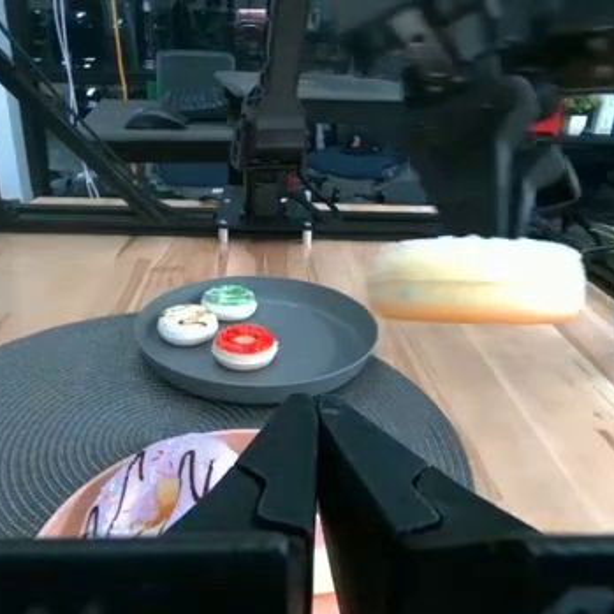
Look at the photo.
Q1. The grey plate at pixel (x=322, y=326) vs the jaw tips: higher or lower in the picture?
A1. The grey plate at pixel (x=322, y=326) is higher in the picture.

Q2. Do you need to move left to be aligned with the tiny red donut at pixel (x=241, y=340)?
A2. Yes

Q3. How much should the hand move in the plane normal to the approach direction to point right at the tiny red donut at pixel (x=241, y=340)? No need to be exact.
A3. To center the tiny red donut at pixel (x=241, y=340) on the tool axis, the gripper moves 3 centimeters to the left and 11 centimeters down.

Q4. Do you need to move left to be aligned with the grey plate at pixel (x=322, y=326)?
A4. No

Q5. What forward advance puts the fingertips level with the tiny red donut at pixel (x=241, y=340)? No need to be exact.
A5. Looks like 31 centimeters.

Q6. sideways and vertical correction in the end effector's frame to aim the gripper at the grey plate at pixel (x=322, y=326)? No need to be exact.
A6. The sideways and vertical offset from the gripper's axis to the grey plate at pixel (x=322, y=326) is 4 centimeters to the right and 13 centimeters down.

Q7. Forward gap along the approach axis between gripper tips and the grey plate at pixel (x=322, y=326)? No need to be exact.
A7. The grey plate at pixel (x=322, y=326) is 37 centimeters ahead.

